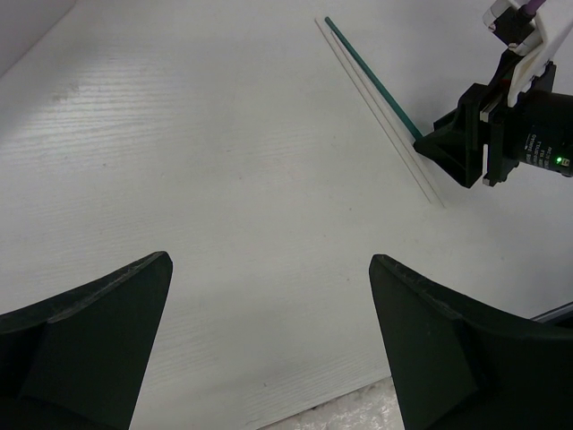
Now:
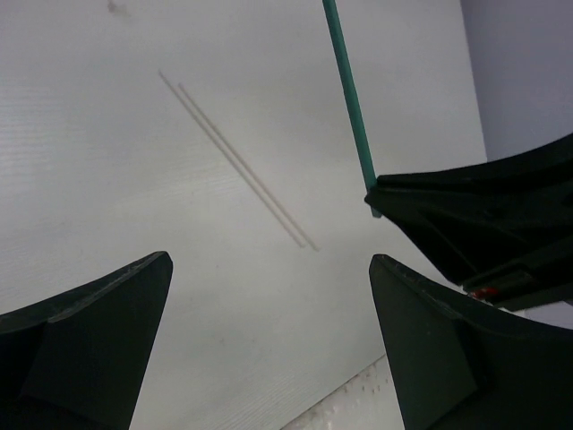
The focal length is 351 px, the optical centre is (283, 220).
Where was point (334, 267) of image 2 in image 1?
[462, 229]
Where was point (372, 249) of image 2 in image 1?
[504, 217]
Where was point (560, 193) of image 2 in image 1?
moved
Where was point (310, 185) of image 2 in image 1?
hidden
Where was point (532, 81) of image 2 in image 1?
out of view
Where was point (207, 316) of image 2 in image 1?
[337, 254]
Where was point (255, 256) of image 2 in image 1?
[386, 205]
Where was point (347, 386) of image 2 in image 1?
hidden
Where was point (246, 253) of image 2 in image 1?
[378, 201]
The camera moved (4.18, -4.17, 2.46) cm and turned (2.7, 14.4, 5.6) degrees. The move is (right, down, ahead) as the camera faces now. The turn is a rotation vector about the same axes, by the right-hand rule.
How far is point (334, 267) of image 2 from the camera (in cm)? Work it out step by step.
Match in image 1: (462, 229)
Lens distortion: small
Without the rotation = (462, 229) rotated by (-2.7, -14.4, -5.6) degrees = (363, 232)
Shift in y = 232 - 267 = -35 px
Pixels from centre = 232 - 220 = 12 px
Depth = (focal length · move down - pixels from centre · move ahead) / shift = (351 · (-4.17) - 12 · 2.46) / (-35) = (-1463.67 - 29.52) / (-35) = -1493.19 / (-35) = 42.7 cm
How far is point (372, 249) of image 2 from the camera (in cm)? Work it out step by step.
Match in image 1: (504, 217)
Lens distortion: small
Without the rotation = (504, 217) rotated by (-2.7, -14.4, -5.6) degrees = (395, 218)
Shift in y = 218 - 249 = -31 px
Pixels from centre = 218 - 220 = -2 px
Depth = (focal length · move down - pixels from centre · move ahead) / shift = (351 · (-4.17) - (-2) · 2.46) / (-31) = (-1463.67 - (-4.92)) / (-31) = -1458.75 / (-31) = 47.1 cm
